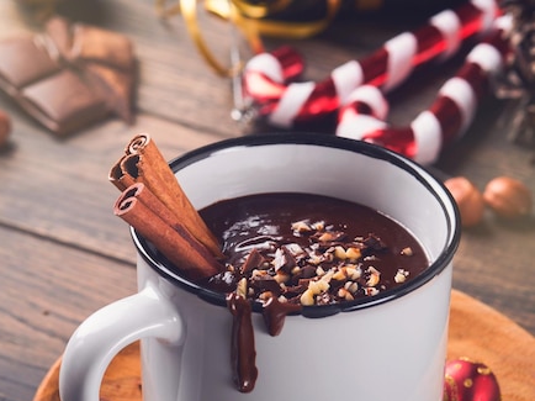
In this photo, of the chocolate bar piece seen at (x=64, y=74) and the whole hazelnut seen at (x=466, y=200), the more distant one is the chocolate bar piece.
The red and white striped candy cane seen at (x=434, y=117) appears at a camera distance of 60.0 cm.
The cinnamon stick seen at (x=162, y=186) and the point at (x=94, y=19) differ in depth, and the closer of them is the cinnamon stick seen at (x=162, y=186).
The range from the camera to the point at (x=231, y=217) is 44.6 cm.
